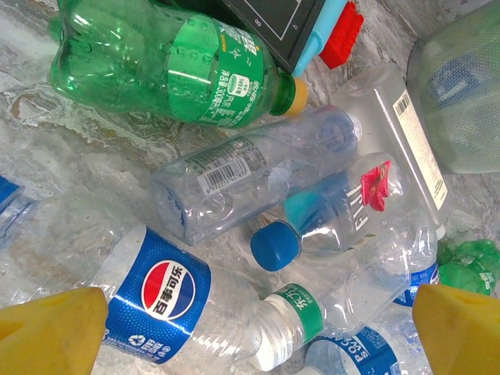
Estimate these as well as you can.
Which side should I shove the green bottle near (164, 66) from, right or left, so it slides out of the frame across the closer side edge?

Right.

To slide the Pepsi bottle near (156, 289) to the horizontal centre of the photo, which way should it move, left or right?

Right.

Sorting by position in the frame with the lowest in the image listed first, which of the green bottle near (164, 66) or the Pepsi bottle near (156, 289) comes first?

The Pepsi bottle.

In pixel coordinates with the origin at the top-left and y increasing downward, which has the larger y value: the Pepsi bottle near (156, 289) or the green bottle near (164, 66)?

The Pepsi bottle.

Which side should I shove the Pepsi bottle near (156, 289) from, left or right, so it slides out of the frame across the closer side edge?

Right.

